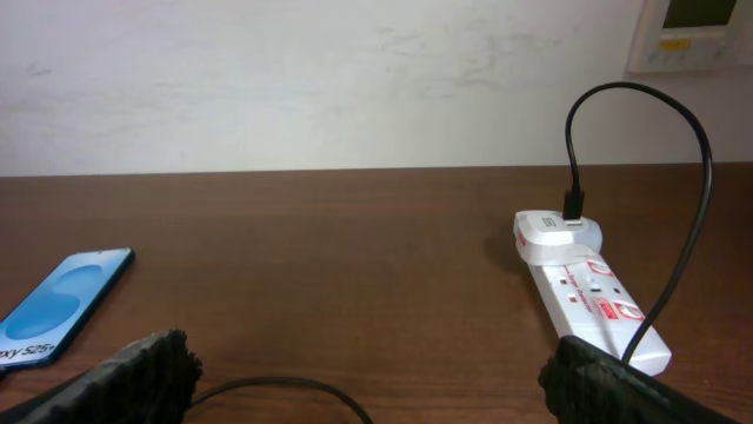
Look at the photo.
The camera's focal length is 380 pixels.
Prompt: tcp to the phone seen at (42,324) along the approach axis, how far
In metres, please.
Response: That'd be 0.194 m.

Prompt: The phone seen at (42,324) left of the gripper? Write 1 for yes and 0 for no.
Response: 1

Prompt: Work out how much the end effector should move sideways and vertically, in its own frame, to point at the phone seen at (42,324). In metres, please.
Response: It's 0.299 m to the left and 0.164 m down.

